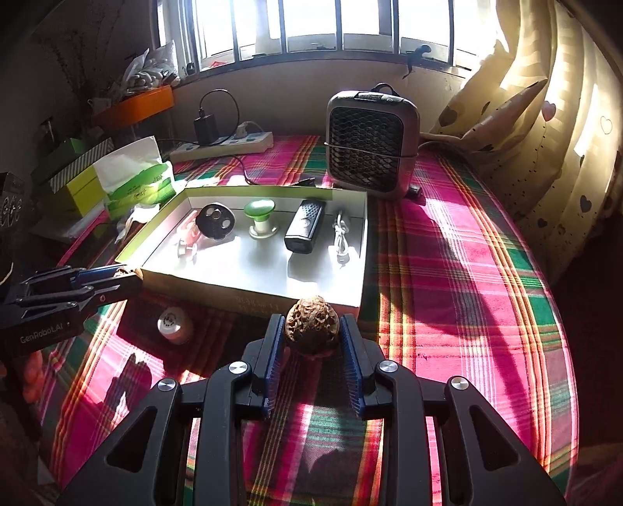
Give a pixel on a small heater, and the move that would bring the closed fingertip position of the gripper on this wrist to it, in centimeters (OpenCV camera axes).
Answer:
(372, 146), offset (7.2, -16.9, 11.8)

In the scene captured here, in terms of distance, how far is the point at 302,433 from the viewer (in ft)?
0.403

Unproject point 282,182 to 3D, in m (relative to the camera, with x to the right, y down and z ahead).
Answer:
(-0.041, -0.117, 0.344)

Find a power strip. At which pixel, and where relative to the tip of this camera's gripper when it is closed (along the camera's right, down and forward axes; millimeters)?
(222, 146), offset (-188, -283, 320)

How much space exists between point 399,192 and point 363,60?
416 mm

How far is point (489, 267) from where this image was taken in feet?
0.672

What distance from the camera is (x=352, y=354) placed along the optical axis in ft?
0.289

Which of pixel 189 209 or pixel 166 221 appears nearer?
pixel 166 221

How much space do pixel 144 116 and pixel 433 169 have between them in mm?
714

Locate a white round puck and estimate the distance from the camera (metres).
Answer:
(175, 325), 0.161 metres

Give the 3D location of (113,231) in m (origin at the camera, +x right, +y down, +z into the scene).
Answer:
(-0.330, -0.049, 0.301)

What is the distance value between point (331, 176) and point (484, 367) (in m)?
0.282

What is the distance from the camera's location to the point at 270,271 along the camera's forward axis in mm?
218

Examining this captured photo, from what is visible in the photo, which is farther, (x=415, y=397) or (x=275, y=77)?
(x=275, y=77)

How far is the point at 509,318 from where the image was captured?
0.160 m

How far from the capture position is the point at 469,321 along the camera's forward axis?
166mm

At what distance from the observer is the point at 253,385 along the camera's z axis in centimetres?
7.4

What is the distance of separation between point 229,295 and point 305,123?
1.768 feet

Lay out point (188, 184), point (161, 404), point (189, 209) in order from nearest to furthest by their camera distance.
point (161, 404), point (189, 209), point (188, 184)

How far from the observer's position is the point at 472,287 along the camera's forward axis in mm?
190
